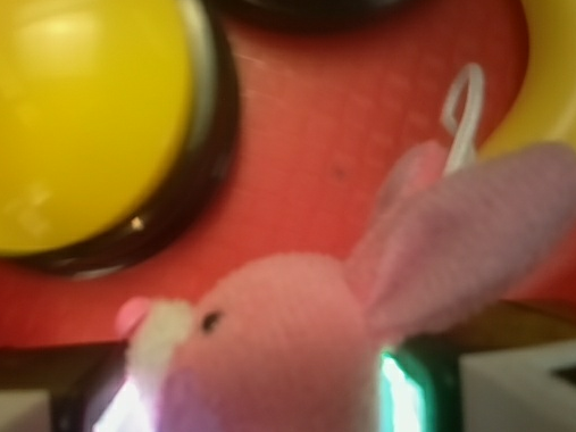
Q: The point at <106, 200> vs the point at <392, 28>, which is nearer the lens?
A: point at <106, 200>
Q: What's the distance from my viewpoint to the point at <63, 335> in m? Leave out the unit.
A: 0.098
Q: Give me the depth of the point at <292, 34>. Give it in m. Leave out the unit.
A: 0.102
Q: how far between the point at <63, 335> and the point at <320, 140>
Give it in m. Leave out the unit.
A: 0.091
Q: How far does the point at <320, 140> lie from the point of view of this shot in m? Leave out the unit.
A: 0.105
